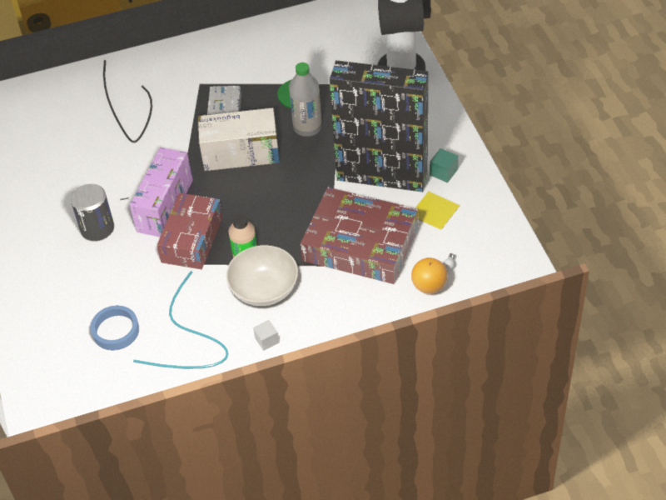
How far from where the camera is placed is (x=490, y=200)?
9.159 feet

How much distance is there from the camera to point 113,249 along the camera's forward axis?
2.758 m

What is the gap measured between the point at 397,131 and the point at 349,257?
0.282 metres

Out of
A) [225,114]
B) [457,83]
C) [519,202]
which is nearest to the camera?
[225,114]

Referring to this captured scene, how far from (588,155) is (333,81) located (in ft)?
4.833

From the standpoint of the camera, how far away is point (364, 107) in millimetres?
2651

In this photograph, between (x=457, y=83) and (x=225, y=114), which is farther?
(x=457, y=83)

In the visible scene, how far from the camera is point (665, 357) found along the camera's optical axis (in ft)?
11.186

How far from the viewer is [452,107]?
2.974 metres

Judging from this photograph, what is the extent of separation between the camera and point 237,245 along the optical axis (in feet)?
8.758

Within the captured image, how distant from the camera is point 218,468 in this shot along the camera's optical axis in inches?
102.80

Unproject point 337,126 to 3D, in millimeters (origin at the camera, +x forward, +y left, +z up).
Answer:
(2713, -10, 258)

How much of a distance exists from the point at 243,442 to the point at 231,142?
26.29 inches

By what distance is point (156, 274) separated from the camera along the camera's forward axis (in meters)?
2.710

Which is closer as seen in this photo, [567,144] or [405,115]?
[405,115]

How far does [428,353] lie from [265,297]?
1.178 ft

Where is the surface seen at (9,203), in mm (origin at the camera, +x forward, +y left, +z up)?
(2855, 711, 102)
